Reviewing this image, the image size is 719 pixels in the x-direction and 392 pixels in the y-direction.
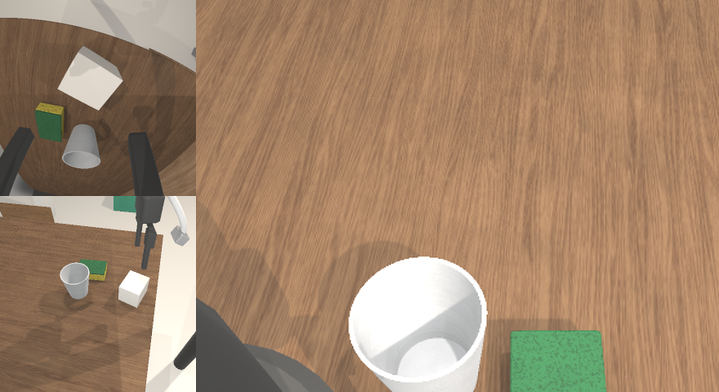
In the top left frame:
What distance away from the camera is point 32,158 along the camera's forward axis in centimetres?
44.7

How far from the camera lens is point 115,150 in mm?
394

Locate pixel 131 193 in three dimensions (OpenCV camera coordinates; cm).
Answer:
(26.1, 77.6, 73.1)

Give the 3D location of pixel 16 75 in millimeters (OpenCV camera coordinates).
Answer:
(-197, -52, 240)

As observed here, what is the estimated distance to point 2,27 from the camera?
176mm

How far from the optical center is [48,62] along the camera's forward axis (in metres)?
0.228

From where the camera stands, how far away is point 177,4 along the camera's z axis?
0.779m

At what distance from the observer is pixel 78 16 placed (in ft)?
3.004

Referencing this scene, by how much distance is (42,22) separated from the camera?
0.183 m

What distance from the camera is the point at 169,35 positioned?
977 millimetres

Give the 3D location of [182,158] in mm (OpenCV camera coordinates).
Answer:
(420, 311, 447)

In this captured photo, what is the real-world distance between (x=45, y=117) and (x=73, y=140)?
84mm

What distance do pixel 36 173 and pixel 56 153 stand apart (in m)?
0.346

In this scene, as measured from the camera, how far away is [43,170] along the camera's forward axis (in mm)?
516

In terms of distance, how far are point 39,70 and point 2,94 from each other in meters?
0.159
